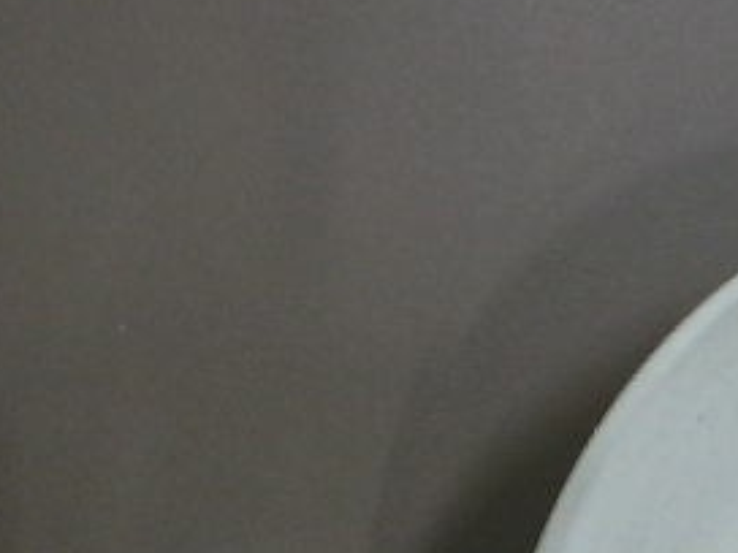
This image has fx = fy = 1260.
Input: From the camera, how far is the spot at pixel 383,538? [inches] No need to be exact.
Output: 8 inches from the camera.
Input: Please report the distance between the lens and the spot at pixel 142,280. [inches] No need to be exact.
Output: Maybe 8 inches.
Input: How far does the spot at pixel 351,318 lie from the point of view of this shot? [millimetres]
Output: It's roughly 207 millimetres from the lens.
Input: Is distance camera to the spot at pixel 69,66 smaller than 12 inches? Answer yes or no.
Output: yes
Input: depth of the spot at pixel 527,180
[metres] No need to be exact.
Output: 0.22 metres from the camera.
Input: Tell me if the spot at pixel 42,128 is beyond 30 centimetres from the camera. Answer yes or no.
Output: no
